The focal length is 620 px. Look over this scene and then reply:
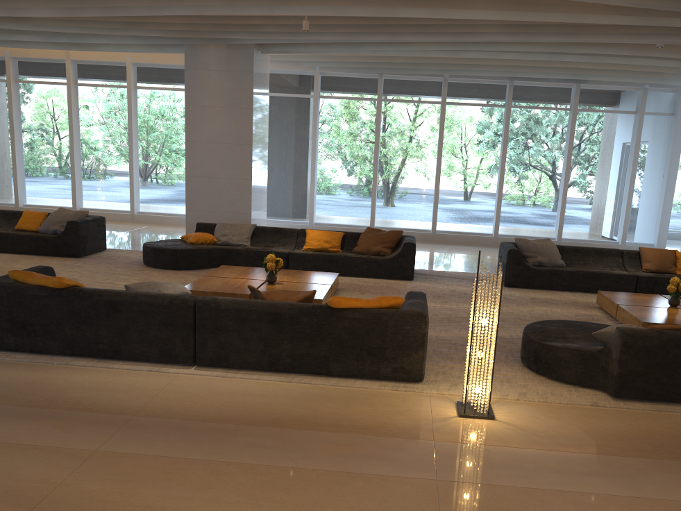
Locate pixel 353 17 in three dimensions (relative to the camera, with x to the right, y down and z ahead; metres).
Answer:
(0.20, -3.49, 9.25)

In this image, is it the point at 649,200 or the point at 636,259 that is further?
the point at 649,200

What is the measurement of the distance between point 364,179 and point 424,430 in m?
10.2

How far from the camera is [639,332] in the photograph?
15.1 feet

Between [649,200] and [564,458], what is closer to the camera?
[564,458]

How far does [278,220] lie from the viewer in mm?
14190

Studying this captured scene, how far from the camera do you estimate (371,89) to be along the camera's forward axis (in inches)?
535

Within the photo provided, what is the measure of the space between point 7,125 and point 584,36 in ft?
41.2

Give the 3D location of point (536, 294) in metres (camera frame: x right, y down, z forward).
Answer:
(2.75, 0.55, 8.53)

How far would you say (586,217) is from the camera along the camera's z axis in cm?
1347

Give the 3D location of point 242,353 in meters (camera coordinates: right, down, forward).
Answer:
(-0.79, 0.80, 4.97)

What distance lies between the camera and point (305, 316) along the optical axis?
4.87m

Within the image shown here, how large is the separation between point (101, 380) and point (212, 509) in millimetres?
2055

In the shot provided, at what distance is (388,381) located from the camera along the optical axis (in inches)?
193

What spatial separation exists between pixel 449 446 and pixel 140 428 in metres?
1.98

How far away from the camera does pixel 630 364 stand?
4.61 m

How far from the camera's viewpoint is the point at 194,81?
11.3m

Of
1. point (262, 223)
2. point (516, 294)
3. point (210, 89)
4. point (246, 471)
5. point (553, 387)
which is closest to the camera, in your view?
point (246, 471)

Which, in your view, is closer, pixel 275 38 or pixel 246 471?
pixel 246 471

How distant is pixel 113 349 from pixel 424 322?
8.37 feet

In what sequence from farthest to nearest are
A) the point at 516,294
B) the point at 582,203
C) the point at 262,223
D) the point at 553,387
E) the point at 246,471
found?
the point at 582,203, the point at 262,223, the point at 516,294, the point at 553,387, the point at 246,471

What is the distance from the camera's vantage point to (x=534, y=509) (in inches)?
124

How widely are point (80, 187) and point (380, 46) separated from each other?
8.17 meters
